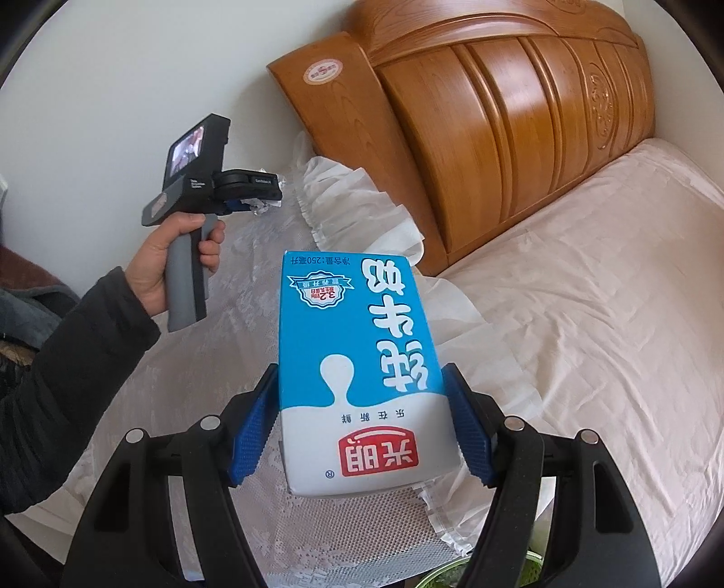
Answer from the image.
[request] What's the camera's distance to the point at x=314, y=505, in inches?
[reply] The point at x=314, y=505 has a depth from the camera of 6.3 inches.
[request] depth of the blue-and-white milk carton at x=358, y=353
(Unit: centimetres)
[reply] Measured from the camera, the blue-and-white milk carton at x=358, y=353 is 10.2 centimetres away.
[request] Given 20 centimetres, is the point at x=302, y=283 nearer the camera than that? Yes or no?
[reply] yes
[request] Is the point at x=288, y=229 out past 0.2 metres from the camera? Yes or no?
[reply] yes
